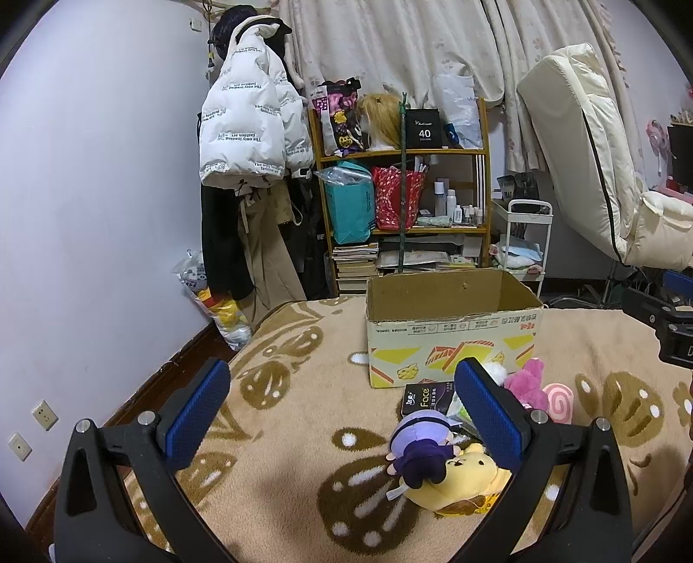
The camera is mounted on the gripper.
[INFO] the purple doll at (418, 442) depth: 0.21 m
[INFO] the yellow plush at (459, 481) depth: 0.17 m
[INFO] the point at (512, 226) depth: 1.01 m
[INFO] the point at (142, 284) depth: 0.86 m
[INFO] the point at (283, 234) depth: 1.16 m
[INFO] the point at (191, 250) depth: 1.08 m
